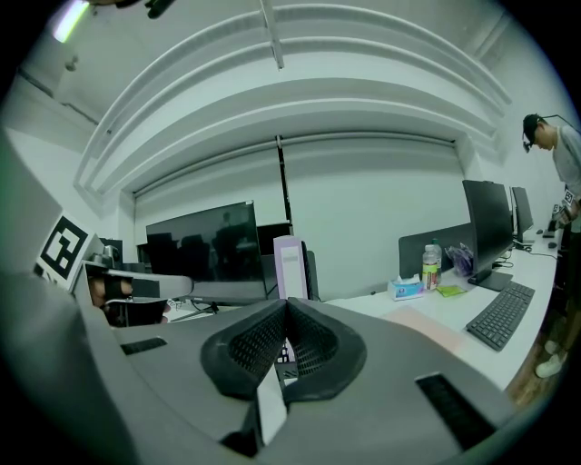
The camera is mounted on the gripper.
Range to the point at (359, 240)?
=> 32.0 inches
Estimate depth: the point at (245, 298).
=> 18.1 inches
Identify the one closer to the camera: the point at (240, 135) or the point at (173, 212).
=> The point at (240, 135)
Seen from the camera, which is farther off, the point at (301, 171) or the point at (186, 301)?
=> The point at (301, 171)
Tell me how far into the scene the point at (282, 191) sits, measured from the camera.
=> 34.8 inches
